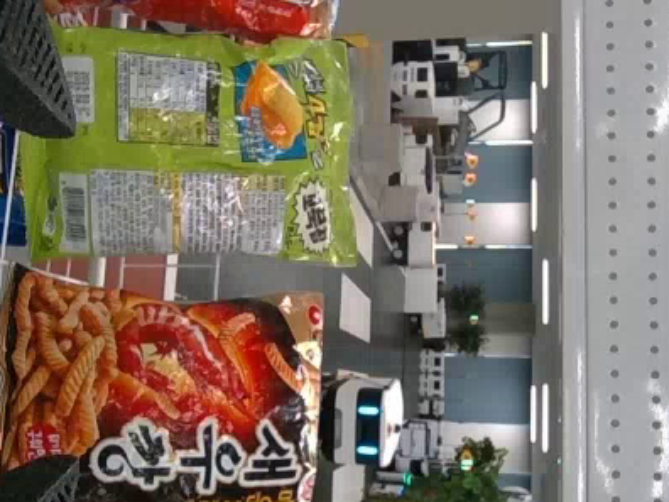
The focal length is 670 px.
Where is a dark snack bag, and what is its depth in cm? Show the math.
Pixel: (184, 406)
Edge pixels: (2, 389), (317, 419)
Size in the image = √((317 − 2)² + (419 − 389)²) = 316 px
Physical size ≈ 19.7 cm
Distance from the camera = focal length × physical size ÷ size in the image = 670 × 19.7 ÷ 316 = 41.8 cm
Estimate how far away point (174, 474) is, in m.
0.40
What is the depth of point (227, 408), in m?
0.42
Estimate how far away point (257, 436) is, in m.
0.43
